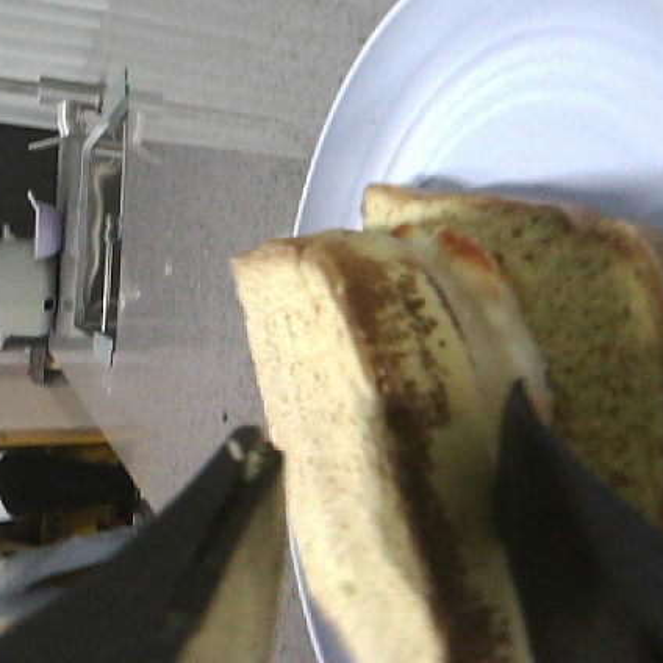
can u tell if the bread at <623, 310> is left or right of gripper Hmm, right.
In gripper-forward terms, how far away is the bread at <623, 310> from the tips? About 37 millimetres along the axis.
